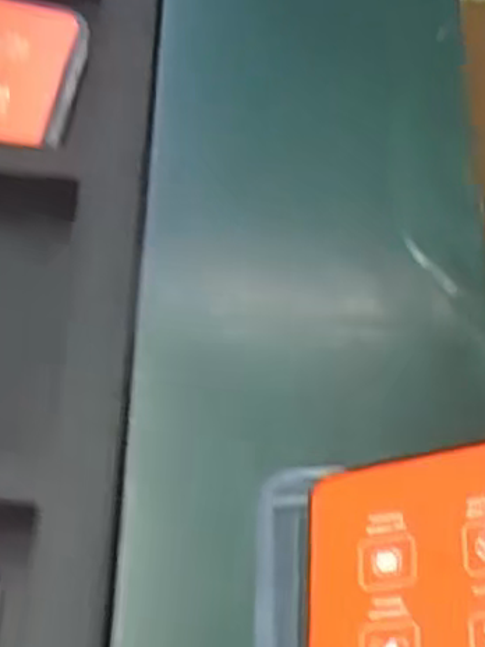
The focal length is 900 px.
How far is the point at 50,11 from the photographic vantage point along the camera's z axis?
0.353 m

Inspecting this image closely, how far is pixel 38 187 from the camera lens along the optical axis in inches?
11.54

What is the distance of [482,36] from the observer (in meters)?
0.797

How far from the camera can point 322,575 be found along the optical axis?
9.70 inches

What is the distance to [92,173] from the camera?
29.5 centimetres

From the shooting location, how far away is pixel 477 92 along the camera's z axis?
0.835 meters

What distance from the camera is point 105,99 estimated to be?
13.03 inches

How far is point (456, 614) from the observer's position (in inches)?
8.70

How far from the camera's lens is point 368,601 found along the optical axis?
23.4 cm

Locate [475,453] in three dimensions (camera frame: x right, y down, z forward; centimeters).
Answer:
(6.1, 3.5, 24.5)

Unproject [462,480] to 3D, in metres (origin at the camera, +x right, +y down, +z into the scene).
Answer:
(0.057, 0.042, 0.242)
